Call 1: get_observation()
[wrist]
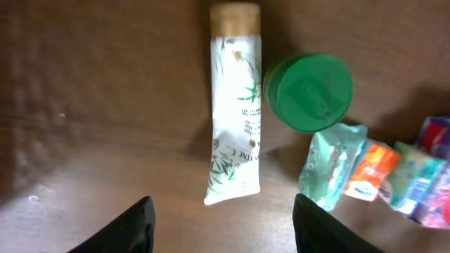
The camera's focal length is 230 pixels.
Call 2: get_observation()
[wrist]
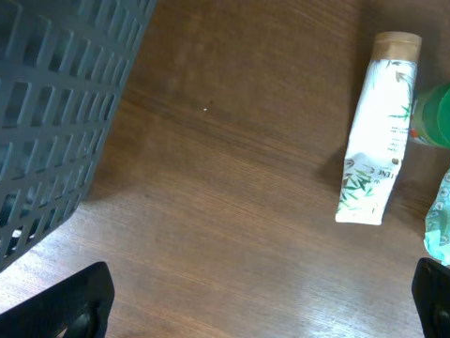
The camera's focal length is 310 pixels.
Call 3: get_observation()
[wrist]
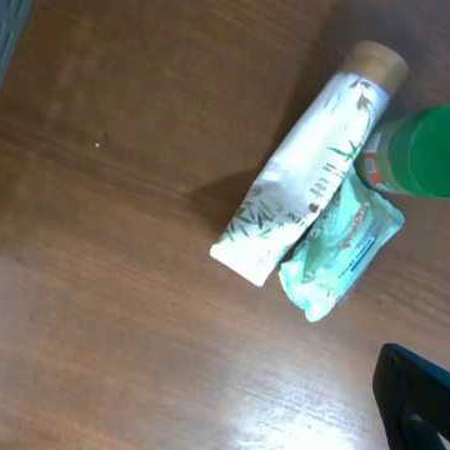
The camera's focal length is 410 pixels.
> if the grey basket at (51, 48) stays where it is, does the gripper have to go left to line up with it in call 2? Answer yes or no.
Yes.
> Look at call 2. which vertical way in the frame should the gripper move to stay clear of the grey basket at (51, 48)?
Down.
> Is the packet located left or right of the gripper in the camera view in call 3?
Right.
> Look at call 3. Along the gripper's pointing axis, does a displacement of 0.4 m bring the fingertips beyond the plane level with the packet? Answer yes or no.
Yes.
